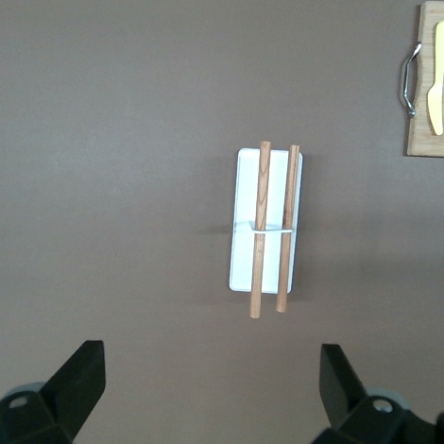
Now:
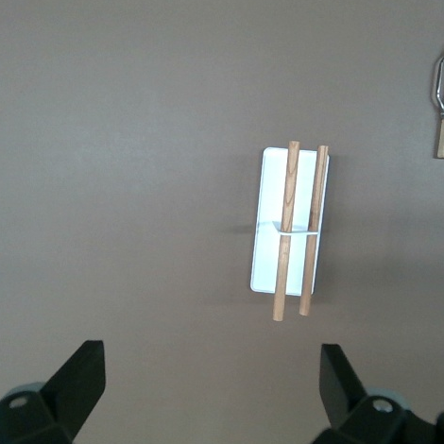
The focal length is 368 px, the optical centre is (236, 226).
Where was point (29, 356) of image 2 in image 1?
[8, 363]
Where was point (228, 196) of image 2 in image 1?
[204, 198]
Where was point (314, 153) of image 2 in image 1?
[286, 153]
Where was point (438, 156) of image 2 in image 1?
[408, 154]
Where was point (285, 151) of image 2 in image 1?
[258, 151]
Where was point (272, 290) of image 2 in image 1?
[249, 288]
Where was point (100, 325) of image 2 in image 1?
[80, 329]
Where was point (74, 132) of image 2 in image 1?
[49, 137]
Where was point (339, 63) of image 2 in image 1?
[310, 65]
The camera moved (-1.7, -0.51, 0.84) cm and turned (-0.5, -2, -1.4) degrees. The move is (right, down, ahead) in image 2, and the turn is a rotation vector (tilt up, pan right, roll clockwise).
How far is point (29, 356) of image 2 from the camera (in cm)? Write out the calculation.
Match in image 1: (8, 363)
Lens distortion: small
Without the rotation = (8, 363) rotated by (0.5, 2, 1.4) degrees = (23, 351)
Disparity in x = 23 - 29 = -6 px, too small to triangulate
Depth by eye ~ 65.8 cm
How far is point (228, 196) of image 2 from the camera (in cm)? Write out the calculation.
Match in image 1: (204, 198)
Lens distortion: small
Without the rotation = (204, 198) rotated by (0.5, 2, 1.4) degrees = (218, 194)
Disparity in x = 218 - 228 = -10 px
Pixels from centre = 218 - 236 = -18 px
Depth = (focal length * move right - pixels from centre * move ahead) / disparity = (368 * (-1.7) - (-18) * 0.84) / (-10) = (-625.6 - (-15.12)) / (-10) = -610.48 / (-10) = 61.0 cm
